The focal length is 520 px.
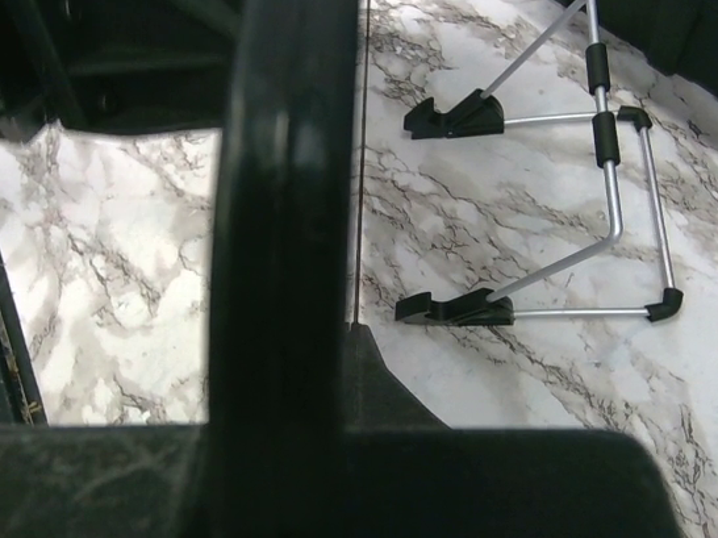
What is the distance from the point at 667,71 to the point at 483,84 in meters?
0.13

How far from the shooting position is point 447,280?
0.35 meters

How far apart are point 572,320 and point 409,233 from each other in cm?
12.5

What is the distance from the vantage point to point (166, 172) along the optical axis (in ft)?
1.50

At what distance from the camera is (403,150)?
0.41m

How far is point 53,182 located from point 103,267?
12.6 cm

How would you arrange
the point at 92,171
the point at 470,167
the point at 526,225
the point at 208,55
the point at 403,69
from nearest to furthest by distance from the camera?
1. the point at 208,55
2. the point at 526,225
3. the point at 470,167
4. the point at 403,69
5. the point at 92,171

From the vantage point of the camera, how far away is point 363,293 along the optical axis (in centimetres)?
36.6

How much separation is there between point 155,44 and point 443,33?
1.126 ft

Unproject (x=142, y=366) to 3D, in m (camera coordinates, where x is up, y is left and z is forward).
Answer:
(-0.073, 0.162, 0.386)

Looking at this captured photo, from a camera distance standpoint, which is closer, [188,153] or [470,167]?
[470,167]

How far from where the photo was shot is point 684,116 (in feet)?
1.17

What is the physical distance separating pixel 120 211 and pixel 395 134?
0.25m

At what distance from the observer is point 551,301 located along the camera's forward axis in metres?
0.33

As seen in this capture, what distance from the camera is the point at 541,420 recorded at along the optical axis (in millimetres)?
305

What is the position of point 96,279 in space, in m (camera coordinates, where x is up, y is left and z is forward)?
(-0.009, 0.219, 0.430)

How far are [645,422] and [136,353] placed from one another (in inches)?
13.72

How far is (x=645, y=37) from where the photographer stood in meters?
0.37

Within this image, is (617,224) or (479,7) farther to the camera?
(479,7)

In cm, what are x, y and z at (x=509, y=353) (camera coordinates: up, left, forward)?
(-5.3, -9.5, 32.5)

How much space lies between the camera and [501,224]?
1.181 ft

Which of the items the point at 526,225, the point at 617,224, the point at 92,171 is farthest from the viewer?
the point at 92,171

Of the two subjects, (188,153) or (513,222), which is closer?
(513,222)
